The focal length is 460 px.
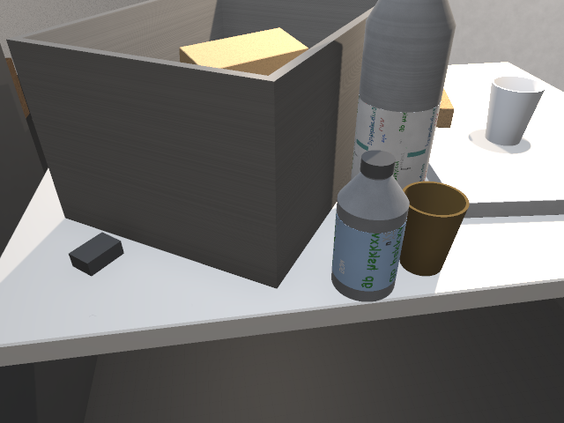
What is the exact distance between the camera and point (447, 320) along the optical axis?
151.7cm

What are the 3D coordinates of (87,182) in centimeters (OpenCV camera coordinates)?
(-22.2, -3.3, 53.0)

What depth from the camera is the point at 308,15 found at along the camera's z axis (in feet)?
2.35

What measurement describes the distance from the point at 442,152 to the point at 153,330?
1.700 feet

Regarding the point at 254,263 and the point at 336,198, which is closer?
the point at 254,263

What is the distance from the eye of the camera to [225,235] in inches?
18.68

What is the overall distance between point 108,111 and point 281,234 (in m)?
0.21

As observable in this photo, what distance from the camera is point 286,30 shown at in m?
0.74

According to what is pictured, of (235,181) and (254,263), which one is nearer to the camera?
(235,181)

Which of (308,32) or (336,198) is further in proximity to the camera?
(308,32)

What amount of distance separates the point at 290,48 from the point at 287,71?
248mm

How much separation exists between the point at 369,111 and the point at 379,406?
40.06 inches

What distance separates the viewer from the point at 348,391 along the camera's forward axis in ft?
4.27

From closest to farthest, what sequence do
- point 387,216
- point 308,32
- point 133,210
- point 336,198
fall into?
point 387,216 < point 133,210 < point 336,198 < point 308,32

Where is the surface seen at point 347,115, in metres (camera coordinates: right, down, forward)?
(0.080, -0.117, 0.565)

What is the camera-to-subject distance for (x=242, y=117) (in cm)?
38.8

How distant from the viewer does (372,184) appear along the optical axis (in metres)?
0.41

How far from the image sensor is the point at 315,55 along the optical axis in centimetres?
42.1

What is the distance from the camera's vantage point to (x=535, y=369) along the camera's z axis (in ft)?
4.46

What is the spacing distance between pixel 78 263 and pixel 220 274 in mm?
153

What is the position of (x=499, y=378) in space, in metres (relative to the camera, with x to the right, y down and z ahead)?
(0.627, 0.482, 1.336)

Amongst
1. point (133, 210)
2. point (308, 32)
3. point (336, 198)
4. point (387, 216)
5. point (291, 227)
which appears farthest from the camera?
point (308, 32)

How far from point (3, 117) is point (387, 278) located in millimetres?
847
